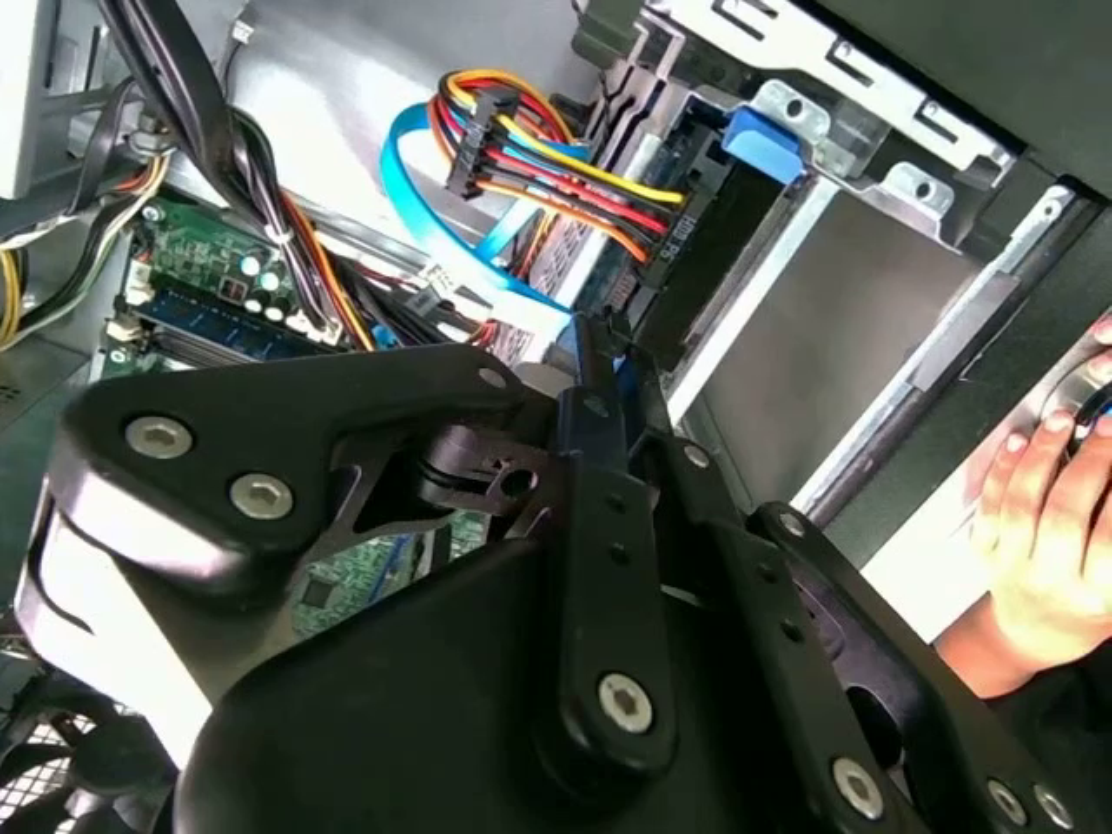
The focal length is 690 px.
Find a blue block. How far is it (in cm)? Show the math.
Position in the image: (754, 139)
Endpoints: (730, 125), (803, 167)
Size in pixels = sqrt((803 - 730)^2 + (167 - 125)^2) = 84 px
Actual size: about 1.8 cm
Distance = focal length * actual size / size in pixels = 690 * 1.8 / 84 = 14.8 cm
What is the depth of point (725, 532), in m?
0.099
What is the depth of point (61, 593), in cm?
7.4
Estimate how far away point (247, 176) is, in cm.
22.1
